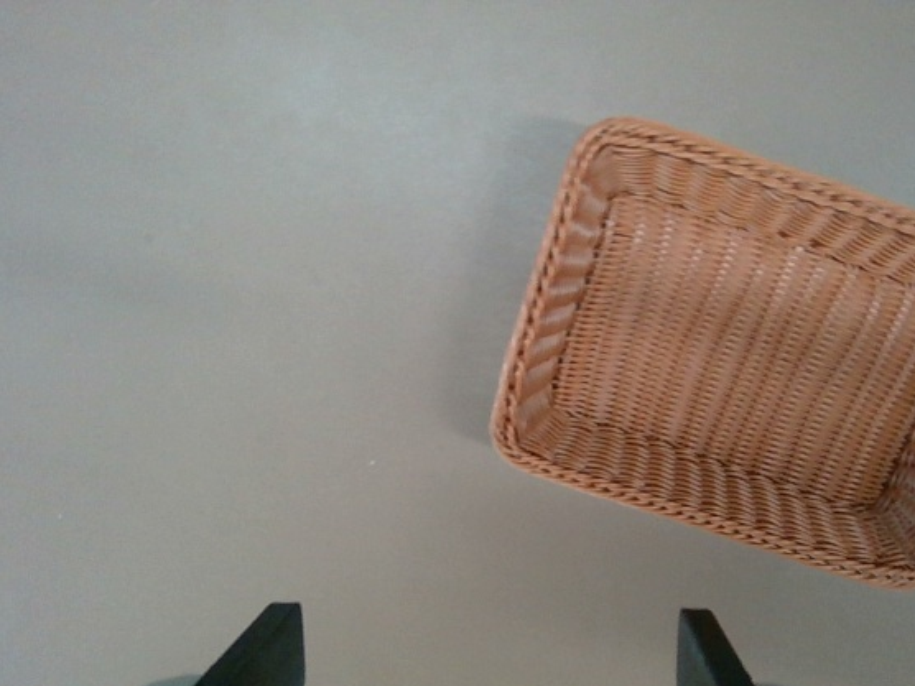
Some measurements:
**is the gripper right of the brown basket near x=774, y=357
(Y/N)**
N

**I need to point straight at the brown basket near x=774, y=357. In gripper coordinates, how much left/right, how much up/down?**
right by 0.19 meters, then up by 0.07 meters

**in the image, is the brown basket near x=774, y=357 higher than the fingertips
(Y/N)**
Y

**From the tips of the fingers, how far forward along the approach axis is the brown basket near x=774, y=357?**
~0.32 meters

